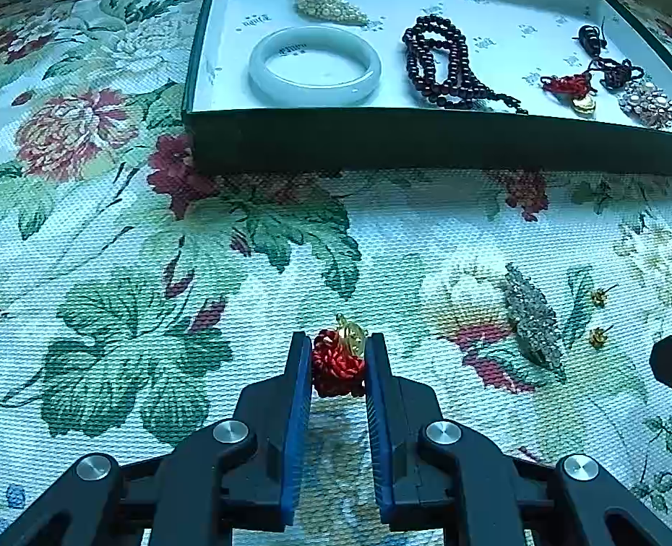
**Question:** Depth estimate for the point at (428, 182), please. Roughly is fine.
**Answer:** 189 millimeters

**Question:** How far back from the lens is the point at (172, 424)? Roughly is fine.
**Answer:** 130 millimeters

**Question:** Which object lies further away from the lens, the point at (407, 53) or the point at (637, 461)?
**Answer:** the point at (407, 53)

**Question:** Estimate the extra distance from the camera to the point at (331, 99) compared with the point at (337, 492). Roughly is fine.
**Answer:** 75 millimeters

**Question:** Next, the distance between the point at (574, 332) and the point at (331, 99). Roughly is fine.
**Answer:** 150 millimeters

